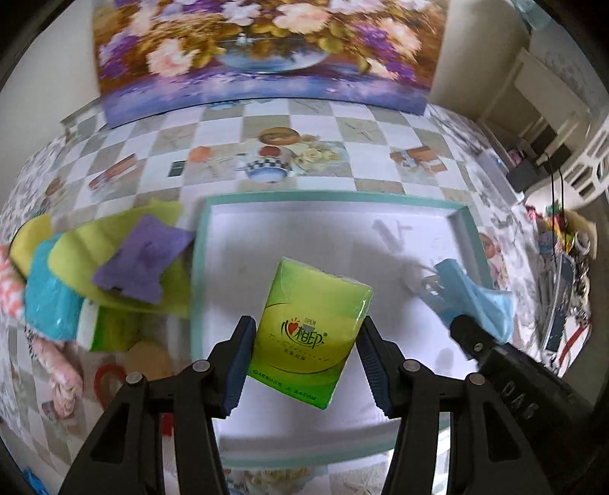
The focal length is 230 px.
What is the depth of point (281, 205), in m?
0.22
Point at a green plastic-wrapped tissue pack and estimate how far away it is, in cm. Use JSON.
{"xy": [314, 315], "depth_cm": 10.0}
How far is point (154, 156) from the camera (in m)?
0.24
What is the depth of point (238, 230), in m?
0.21
